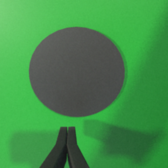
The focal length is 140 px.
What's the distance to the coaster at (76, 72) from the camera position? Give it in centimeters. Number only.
13.8
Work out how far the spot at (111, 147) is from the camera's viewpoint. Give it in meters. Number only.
0.186
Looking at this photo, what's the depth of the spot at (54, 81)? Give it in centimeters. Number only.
14.1
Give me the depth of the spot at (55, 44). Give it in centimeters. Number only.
12.6
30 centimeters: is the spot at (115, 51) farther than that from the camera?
nope
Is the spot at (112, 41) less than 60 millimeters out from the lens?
nope
